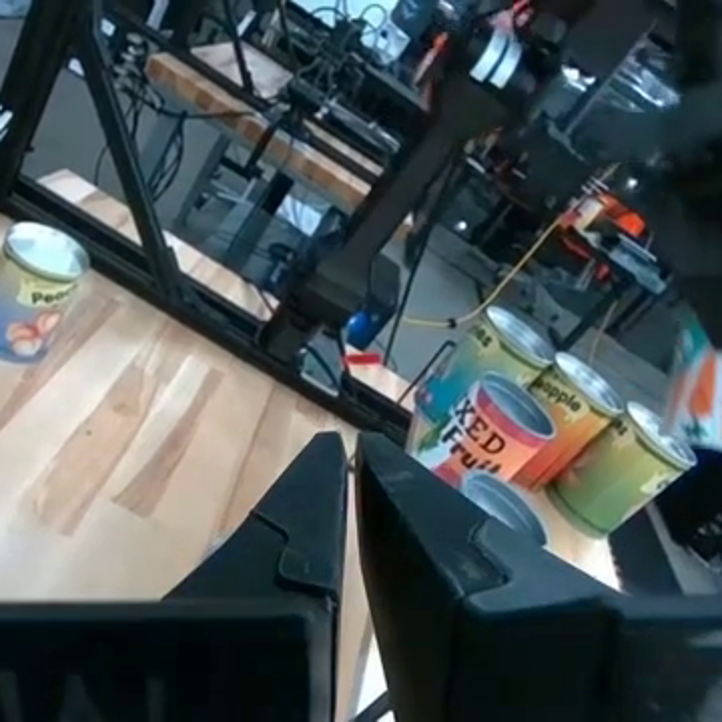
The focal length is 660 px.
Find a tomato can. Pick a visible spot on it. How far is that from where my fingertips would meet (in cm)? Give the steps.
Where the fingertips would meet: pixel (363, 473), depth ≈ 10.9 cm
Tomato can: pixel (494, 430), depth ≈ 42.1 cm
Forward = object depth - fingertip depth = 42.1 - 10.9 = 31.2 cm
Right of the fingertips ≈ 11.5 cm
Down from the fingertips ≈ 2.5 cm
Straight-line distance = √(forward² + right² + down²) = √(31.2² + 11.5² + 2.5²) = 33.3 cm
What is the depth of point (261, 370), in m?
0.755
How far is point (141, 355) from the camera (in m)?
0.654
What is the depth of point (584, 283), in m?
4.328
